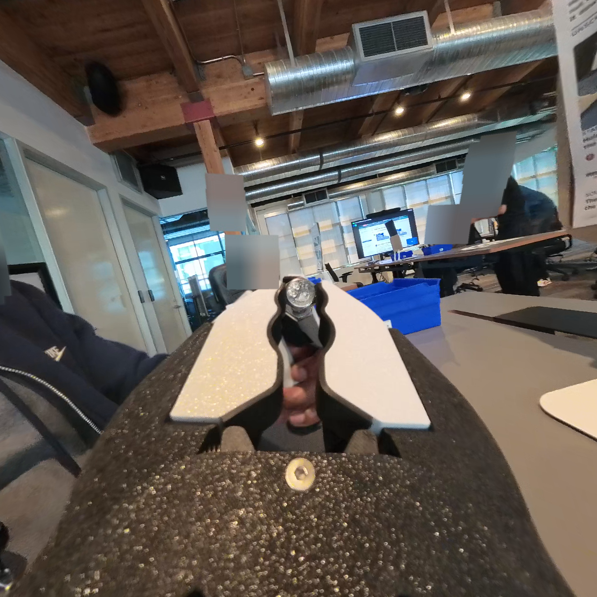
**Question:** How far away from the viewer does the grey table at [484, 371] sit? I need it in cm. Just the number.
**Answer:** 33.8

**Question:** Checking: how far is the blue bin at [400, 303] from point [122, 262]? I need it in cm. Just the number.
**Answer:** 335.5

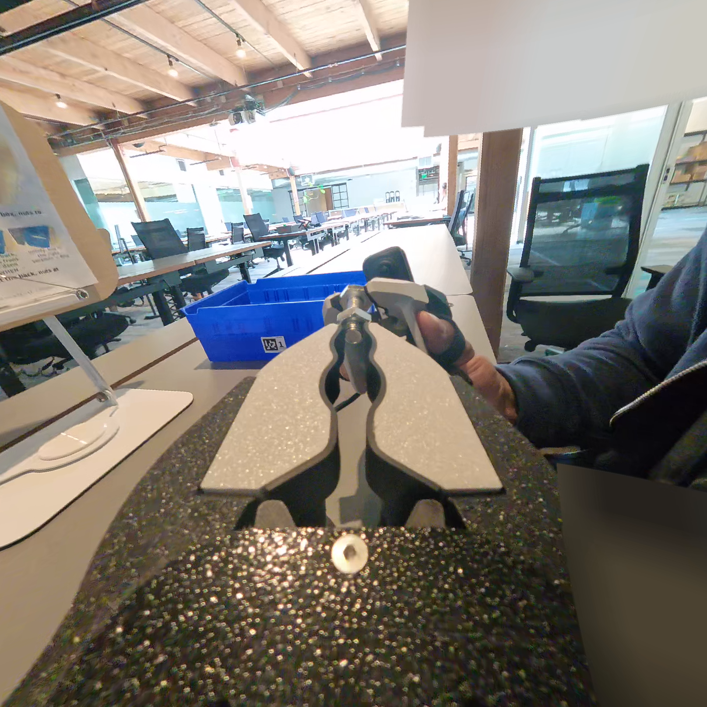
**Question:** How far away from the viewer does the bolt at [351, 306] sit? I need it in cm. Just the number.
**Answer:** 15.5

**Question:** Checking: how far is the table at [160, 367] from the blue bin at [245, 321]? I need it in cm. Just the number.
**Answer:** 20.1

